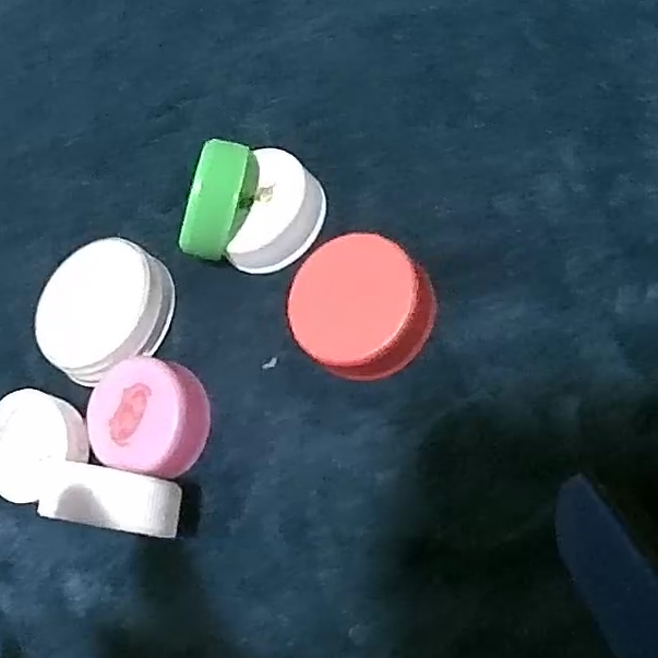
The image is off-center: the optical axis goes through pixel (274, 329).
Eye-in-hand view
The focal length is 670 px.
Q1. Write the position of the pink round lid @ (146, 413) relative to the camera as x, y, z, in cm, using the axes x right, y down, z forward.
A1. (-3.0, 2.1, 15.3)

